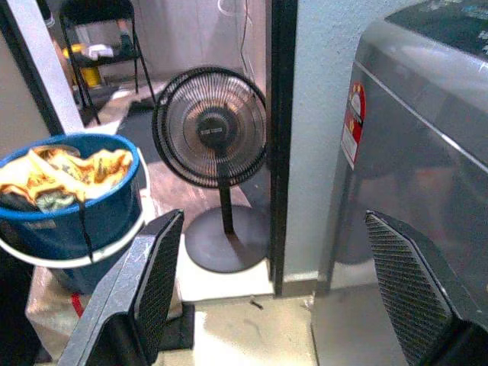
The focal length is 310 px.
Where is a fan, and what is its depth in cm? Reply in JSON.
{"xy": [209, 118], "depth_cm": 80.3}
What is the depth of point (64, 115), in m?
1.466
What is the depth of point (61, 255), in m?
0.563
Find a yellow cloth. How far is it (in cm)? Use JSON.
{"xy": [49, 171], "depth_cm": 65.2}
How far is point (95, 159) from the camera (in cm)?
64.9
